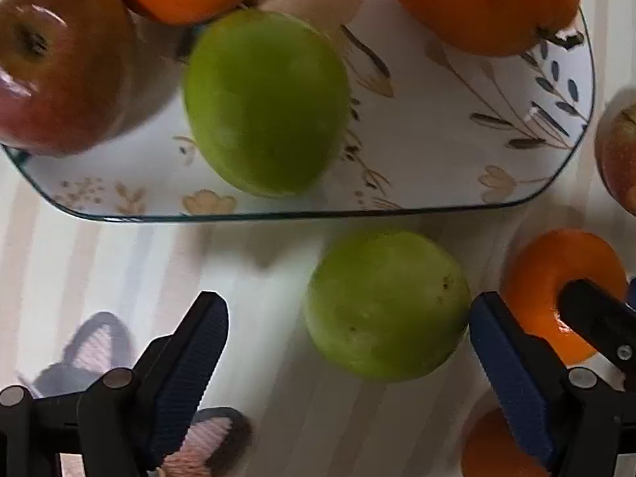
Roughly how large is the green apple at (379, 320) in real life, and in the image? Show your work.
True size: about 4.7 cm
Edges: (352, 371), (424, 236)
Apparent size = sqrt((424 - 352)^2 + (371 - 236)^2) = 153 px
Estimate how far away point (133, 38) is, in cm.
10.8
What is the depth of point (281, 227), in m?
0.16
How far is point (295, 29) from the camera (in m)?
0.11
